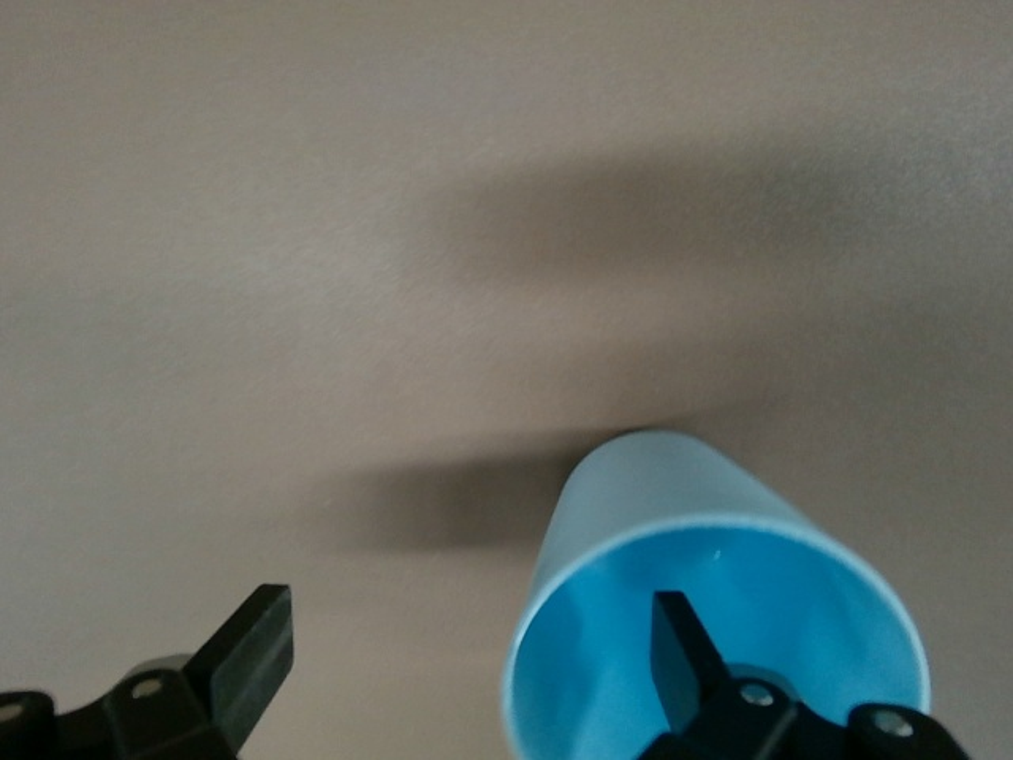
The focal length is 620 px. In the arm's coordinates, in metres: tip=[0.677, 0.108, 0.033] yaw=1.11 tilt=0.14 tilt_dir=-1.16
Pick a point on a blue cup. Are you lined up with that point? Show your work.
Blue cup: at (656, 513)
Going straight down, the gripper lands at: (490, 555)
Error right in the image ~ 0.043 m
Error up in the image ~ 0.045 m
Image right, in the arm's axes = (cos(yaw), sin(yaw)) = (cos(1.11), sin(1.11)) = (0.445, 0.896)
Image up, in the arm's axes = (-sin(yaw), cos(yaw)) = (-0.896, 0.445)
Move = error right * image right + error up * image up = 0.043 * (0.445, 0.896) + 0.045 * (-0.896, 0.445) = (-0.021, 0.059) m
New position = tip + move = (0.677, 0.108) + (-0.021, 0.059) = (0.656, 0.167) m
Distance to move = sqrt((-0.021)**2 + 0.059**2) = 0.063 m
Lined up (within 0.02 m)? 0.063 >= 0.02, so no
